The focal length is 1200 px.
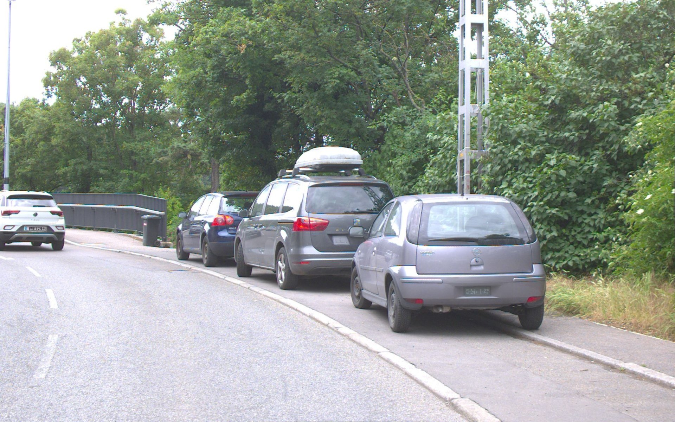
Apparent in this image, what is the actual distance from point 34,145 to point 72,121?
6561 millimetres

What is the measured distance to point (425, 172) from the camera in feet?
64.9

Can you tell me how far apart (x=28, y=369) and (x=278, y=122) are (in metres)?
18.7

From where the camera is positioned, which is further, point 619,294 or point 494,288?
point 619,294

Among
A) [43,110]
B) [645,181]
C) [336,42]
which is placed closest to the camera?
[645,181]

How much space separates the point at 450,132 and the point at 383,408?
11831 mm

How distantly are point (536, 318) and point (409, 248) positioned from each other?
4.88ft

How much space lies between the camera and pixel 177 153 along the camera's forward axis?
4884cm

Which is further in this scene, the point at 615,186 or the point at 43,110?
the point at 43,110

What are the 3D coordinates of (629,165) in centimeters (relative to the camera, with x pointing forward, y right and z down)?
(1544, 378, -52)

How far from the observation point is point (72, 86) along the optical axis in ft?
166

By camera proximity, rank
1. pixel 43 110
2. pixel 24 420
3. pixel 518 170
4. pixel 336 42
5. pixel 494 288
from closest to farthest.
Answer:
1. pixel 24 420
2. pixel 494 288
3. pixel 518 170
4. pixel 336 42
5. pixel 43 110

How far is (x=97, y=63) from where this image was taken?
1942 inches

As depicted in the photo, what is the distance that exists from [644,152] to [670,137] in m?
1.04

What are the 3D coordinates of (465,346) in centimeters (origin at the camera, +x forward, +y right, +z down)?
(1163, 126, 134)

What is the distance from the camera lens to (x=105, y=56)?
50.2 meters

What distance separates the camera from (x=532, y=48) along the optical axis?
20.9 meters

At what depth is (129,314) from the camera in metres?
15.1

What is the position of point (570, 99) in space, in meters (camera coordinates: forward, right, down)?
(15.76, 3.08, -1.39)

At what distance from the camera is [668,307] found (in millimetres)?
12277

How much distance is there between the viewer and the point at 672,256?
1322 centimetres

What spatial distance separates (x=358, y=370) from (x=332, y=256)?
7.15 m

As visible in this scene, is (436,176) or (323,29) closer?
(436,176)
